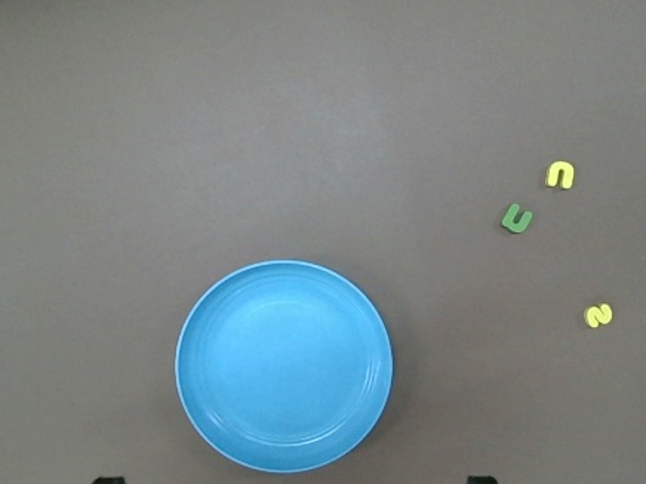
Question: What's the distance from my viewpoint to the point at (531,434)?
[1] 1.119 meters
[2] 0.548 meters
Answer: [2] 0.548 meters

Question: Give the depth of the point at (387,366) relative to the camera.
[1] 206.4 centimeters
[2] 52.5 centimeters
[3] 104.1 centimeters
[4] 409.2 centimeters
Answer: [2] 52.5 centimeters

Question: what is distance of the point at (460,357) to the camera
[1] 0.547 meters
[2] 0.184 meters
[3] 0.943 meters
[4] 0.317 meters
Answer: [1] 0.547 meters

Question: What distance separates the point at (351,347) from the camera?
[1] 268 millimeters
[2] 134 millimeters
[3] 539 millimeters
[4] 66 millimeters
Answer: [3] 539 millimeters

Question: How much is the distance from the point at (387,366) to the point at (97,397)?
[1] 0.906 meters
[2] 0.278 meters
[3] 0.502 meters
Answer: [2] 0.278 meters

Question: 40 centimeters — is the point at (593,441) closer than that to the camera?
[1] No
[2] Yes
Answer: [1] No

